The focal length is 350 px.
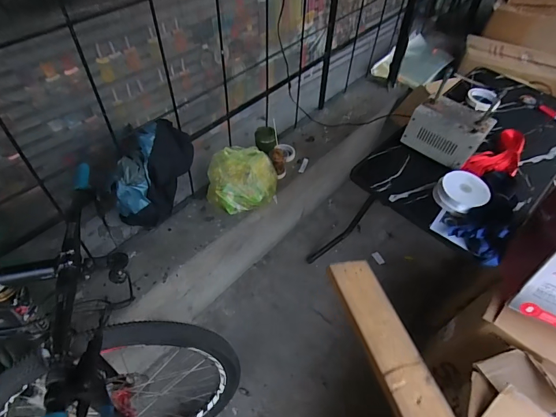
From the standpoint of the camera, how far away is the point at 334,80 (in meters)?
1.704

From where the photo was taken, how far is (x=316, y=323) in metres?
1.463

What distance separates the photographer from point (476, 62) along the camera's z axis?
195.5cm

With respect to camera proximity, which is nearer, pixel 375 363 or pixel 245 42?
pixel 375 363

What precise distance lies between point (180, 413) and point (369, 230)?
44.22 inches

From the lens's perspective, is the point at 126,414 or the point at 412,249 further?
the point at 412,249

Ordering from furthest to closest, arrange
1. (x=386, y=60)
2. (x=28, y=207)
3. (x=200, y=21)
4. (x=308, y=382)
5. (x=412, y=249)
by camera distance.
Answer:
1. (x=386, y=60)
2. (x=412, y=249)
3. (x=308, y=382)
4. (x=200, y=21)
5. (x=28, y=207)

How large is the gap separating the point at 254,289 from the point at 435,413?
1043 millimetres

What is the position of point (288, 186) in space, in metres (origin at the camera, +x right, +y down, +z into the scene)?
(0.039, -0.086, 1.379)

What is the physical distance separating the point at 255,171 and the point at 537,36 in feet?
6.014

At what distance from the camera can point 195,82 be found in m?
1.307

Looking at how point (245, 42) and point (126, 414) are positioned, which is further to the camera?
point (245, 42)

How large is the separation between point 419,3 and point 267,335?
2.065 m

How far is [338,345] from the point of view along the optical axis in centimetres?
140.2

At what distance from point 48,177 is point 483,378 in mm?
1262

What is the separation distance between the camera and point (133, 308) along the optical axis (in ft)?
3.324

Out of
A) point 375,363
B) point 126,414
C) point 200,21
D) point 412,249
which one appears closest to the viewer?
point 375,363

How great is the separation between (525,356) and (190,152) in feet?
3.224

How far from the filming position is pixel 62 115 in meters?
1.025

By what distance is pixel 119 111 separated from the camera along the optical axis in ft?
3.732

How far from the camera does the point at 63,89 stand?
1003mm

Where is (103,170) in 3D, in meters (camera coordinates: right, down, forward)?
(-0.589, -0.129, 1.144)

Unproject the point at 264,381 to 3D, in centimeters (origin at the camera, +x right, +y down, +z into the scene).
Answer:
(-5.2, 63.8, 130.0)
